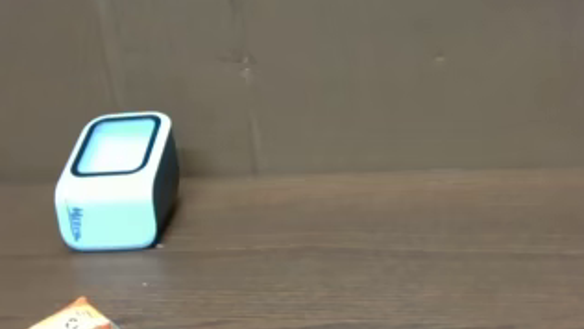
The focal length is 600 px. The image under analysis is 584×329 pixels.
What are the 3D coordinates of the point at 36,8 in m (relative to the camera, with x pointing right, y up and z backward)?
(-0.264, 0.160, -0.629)

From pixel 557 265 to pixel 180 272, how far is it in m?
0.292

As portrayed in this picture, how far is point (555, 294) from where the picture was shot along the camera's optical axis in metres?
0.407

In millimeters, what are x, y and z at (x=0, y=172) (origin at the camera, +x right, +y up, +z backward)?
(-348, -11, -719)

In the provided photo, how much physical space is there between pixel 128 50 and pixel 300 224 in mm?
260

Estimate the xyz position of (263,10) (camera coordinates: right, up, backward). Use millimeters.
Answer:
(-27, 147, -586)

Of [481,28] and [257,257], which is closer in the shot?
[257,257]

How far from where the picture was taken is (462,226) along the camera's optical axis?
1.663 feet

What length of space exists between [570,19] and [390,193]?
0.223 metres

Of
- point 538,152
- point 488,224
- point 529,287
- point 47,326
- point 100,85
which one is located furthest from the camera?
point 100,85

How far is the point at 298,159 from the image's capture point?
2.095 feet

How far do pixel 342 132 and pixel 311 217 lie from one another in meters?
0.111

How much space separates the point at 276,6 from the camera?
58.2cm

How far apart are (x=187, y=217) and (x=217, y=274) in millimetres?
116

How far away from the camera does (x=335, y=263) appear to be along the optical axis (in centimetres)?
47.2

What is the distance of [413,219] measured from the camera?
1.728 feet

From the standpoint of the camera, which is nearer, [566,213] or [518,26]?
[566,213]

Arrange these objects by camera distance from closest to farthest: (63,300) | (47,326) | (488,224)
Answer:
(47,326)
(63,300)
(488,224)

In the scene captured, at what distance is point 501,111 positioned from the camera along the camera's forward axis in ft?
1.905

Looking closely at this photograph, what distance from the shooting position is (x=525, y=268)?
1.440ft

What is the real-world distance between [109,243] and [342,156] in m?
0.249

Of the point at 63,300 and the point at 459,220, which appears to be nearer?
the point at 63,300

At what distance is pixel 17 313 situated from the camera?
0.455 metres
